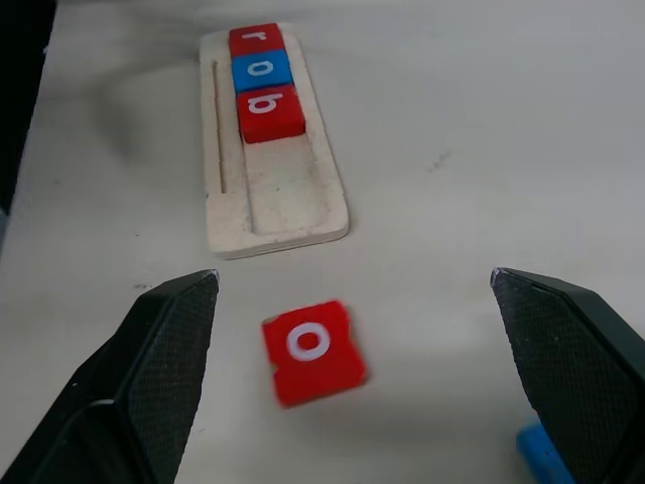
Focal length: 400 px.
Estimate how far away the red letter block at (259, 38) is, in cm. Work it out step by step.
Actual size ≈ 3.2 cm
Endpoints: (228, 43), (281, 35)
Apparent size = √((281 − 228)² + (43 − 35)²) = 54 px
Distance = focal length × actual size / apparent size = 400 × 3.2 / 54 = 23.7 cm
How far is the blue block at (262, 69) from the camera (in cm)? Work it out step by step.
Actual size ≈ 3.1 cm
Endpoints: (233, 75), (288, 65)
Apparent size = √((288 − 233)² + (75 − 65)²) = 56 px
Distance = focal length × actual size / apparent size = 400 × 3.1 / 56 = 22.1 cm
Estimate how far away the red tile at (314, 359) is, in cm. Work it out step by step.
Actual size ≈ 3.1 cm
Endpoints: (299, 310), (325, 395)
Apparent size = √((325 − 299)² + (395 − 310)²) = 89 px
Distance = focal length × actual size / apparent size = 400 × 3.1 / 89 = 13.9 cm
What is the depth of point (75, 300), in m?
0.16
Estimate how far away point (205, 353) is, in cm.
8.9
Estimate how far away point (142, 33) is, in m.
0.26
